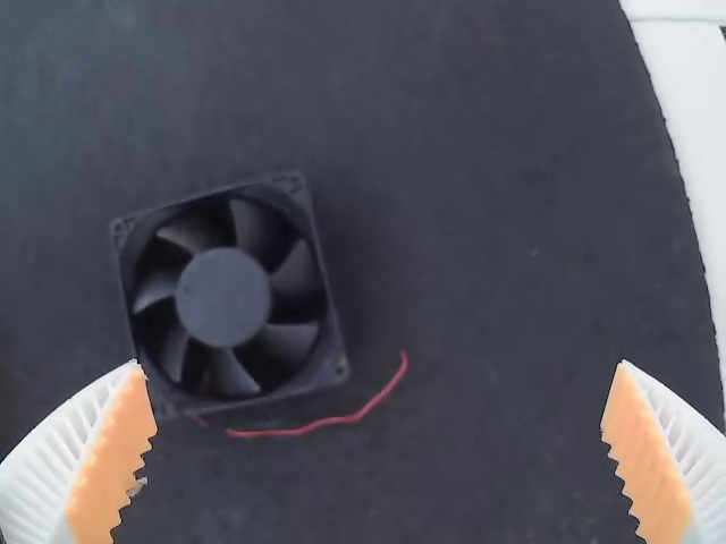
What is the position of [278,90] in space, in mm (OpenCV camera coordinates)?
(-48, -100, 303)

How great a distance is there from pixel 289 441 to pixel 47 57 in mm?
266

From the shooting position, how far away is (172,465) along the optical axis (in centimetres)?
28.3

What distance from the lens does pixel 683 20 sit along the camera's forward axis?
314mm

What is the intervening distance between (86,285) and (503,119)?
22.9 centimetres

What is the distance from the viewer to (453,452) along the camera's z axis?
28.5cm

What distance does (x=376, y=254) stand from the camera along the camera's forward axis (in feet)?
0.965

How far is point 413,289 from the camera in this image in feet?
0.960

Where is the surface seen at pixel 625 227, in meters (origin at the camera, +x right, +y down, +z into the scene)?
(0.130, -0.030, 0.297)

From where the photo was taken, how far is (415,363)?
0.289 metres

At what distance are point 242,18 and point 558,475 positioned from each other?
291 mm

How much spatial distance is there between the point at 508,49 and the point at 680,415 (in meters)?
0.253

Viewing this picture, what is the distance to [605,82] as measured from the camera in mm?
305

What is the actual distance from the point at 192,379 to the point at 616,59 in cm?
27.9

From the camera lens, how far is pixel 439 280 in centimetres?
29.3

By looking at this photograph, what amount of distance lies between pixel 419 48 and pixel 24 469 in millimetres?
281

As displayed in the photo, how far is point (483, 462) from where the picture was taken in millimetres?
285

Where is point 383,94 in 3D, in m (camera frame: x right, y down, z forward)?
(0.006, -0.096, 0.303)
